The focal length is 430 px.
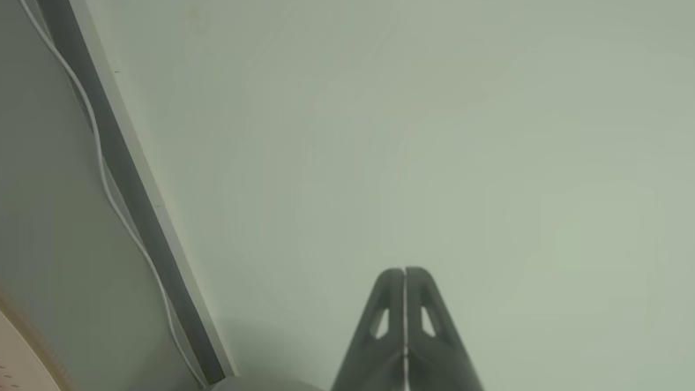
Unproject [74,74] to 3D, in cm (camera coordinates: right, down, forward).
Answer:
(-39.5, -17.4, 70.4)

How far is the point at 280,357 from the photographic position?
917 mm

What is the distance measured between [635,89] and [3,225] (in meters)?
0.85

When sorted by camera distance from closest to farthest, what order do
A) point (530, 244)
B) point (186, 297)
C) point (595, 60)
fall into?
1. point (595, 60)
2. point (530, 244)
3. point (186, 297)

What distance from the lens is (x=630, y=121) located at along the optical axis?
1.939 feet

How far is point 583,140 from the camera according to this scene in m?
0.61

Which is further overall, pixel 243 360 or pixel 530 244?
pixel 243 360

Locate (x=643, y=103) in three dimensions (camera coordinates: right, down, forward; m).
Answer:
(0.424, -0.136, 0.578)

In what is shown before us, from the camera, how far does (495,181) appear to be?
26.23 inches

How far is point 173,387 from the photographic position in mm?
853

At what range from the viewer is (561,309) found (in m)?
0.74

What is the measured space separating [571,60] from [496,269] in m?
0.36

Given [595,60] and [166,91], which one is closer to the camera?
[595,60]

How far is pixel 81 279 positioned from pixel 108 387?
0.587ft

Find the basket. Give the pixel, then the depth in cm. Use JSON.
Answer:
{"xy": [35, 372], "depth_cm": 42.7}

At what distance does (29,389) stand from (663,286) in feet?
2.98

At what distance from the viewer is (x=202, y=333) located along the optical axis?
910mm

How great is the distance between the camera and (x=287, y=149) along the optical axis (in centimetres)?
71.1
